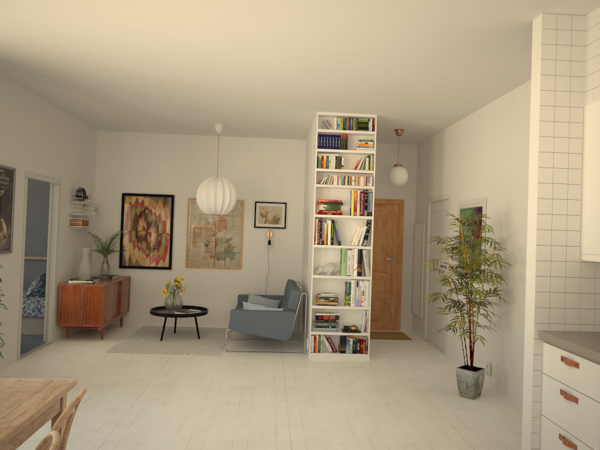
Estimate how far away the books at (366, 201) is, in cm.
624.4
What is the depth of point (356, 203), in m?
6.229
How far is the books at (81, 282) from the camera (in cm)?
669.3
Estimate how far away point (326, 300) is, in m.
6.168
